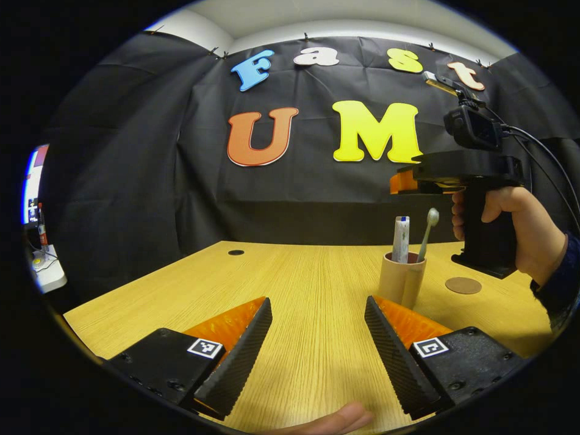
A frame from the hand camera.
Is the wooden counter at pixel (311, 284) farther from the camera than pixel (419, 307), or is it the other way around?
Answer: Between pixel (419, 307) and the wooden counter at pixel (311, 284), the one that lies farther from the camera is the wooden counter at pixel (311, 284).
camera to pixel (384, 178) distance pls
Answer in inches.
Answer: Seen from the camera, pixel (384, 178) lies at a depth of 24.0 in.
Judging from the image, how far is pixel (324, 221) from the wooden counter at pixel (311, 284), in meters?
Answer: The real-world distance between pixel (324, 221) and the wooden counter at pixel (311, 284) is approximately 0.339 m.
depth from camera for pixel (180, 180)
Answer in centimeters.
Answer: In camera coordinates, pixel (180, 180) has a depth of 71.7 cm.
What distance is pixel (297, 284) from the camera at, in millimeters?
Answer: Pixel (297, 284) lies at roughly 378 mm from the camera.
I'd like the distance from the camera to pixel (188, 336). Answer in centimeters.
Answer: Seen from the camera, pixel (188, 336) lies at a depth of 7.2 cm.
